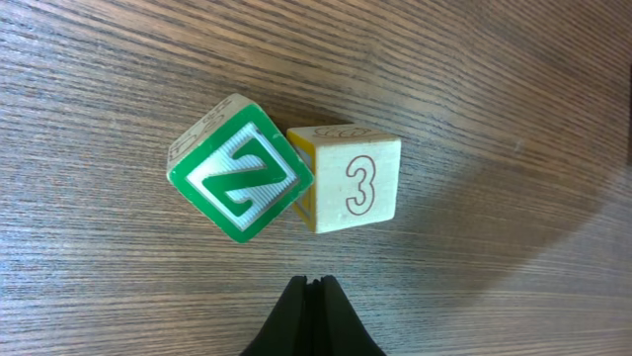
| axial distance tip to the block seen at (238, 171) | 8 millimetres |
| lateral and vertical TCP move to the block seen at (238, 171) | left 20 millimetres, then up 36 millimetres |
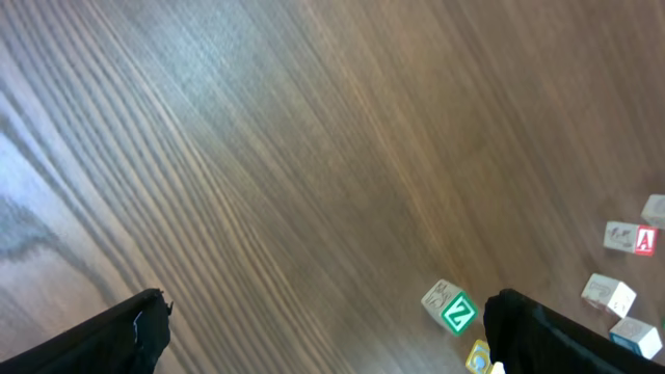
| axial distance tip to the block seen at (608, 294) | 191 millimetres |
